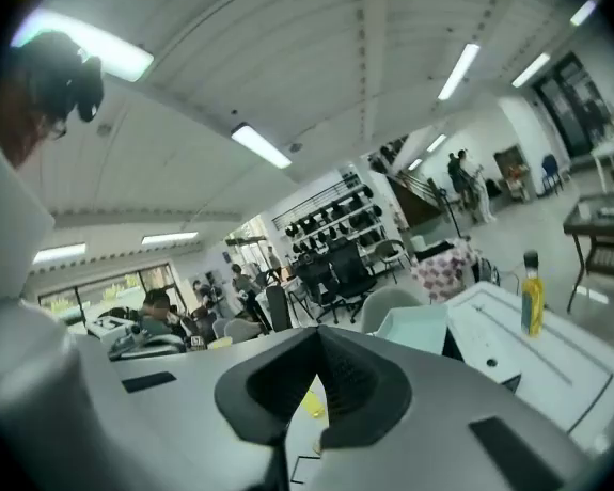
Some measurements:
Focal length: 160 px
Is the pan at pixel <427, 328> farther from the camera than the spot at pixel <425, 115>, or is it the other way around? Answer in a sentence. Of the two, the pan at pixel <427, 328> and the spot at pixel <425, 115>, the farther is the spot at pixel <425, 115>.
Please tell me the depth of the spot at pixel <420, 120> as seen from the camera. Answer in a sentence. The distance between the lens and the spot at pixel <420, 120> is 2.80 metres.
Estimate how far from the lens the spot at pixel <211, 237> is. Answer in a sentence. The spot at pixel <211, 237> is at a depth of 4.48 metres.
how far away is the spot at pixel <182, 291> from the camera in this shot
Answer in a sentence. The camera is separated from the spot at pixel <182, 291> by 3.78 metres.
